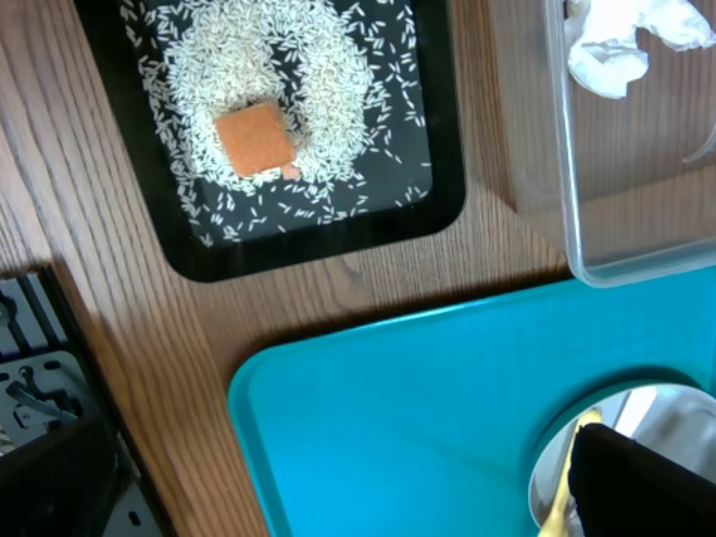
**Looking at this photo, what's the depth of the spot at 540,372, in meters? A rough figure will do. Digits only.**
0.40

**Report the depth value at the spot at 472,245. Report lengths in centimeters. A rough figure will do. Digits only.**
35

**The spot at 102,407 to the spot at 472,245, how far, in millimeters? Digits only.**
289

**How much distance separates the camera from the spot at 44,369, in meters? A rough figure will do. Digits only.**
0.32

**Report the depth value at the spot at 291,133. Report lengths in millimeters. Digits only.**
304

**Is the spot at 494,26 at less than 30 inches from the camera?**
Yes.

